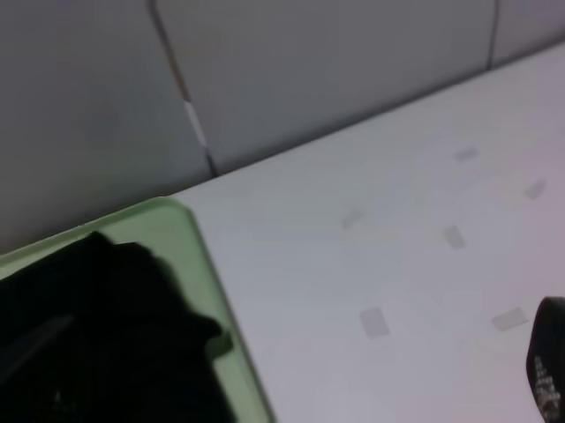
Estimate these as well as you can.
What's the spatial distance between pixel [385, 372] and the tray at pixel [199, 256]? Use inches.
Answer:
9.0 in
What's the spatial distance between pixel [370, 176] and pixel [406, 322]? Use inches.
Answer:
7.4 in
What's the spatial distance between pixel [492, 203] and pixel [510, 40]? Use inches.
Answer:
9.7 in
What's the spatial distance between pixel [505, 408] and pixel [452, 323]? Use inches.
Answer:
3.2 in
